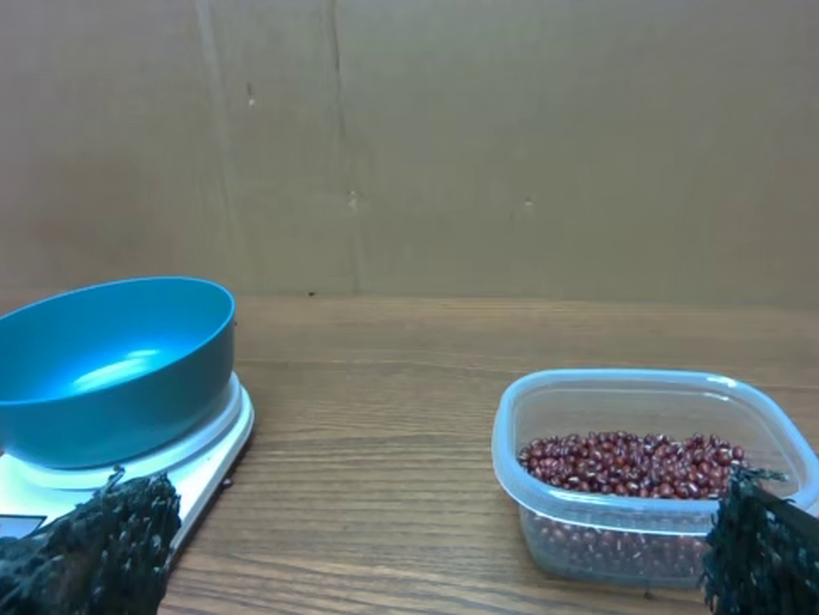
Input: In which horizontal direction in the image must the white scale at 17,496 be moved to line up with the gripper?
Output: Right.
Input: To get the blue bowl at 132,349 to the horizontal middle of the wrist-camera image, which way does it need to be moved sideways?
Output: Right.
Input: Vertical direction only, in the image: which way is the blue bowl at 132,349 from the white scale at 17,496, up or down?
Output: Up.
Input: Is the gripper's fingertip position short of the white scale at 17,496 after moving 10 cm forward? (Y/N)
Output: Y.
